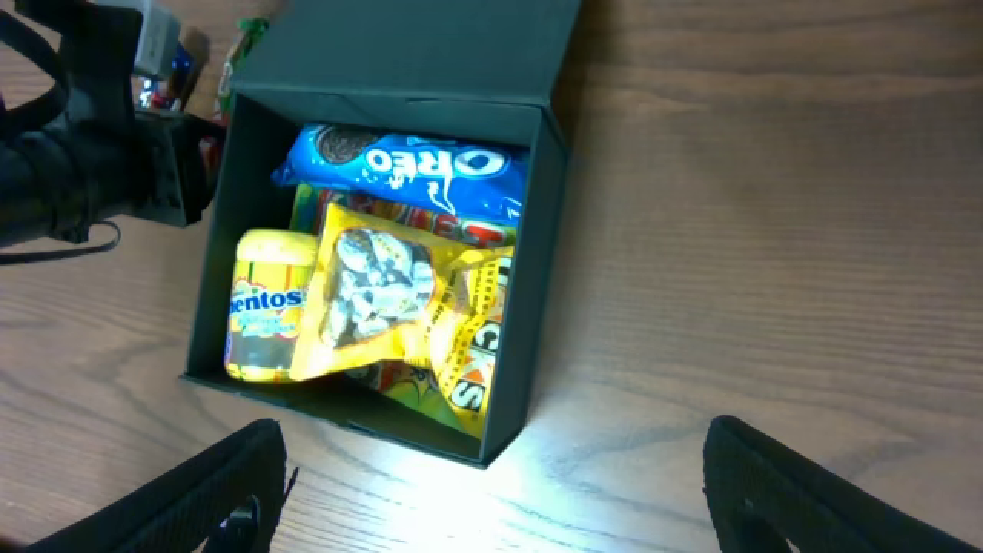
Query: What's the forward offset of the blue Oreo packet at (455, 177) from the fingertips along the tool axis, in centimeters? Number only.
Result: 21.9
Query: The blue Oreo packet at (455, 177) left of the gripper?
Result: yes
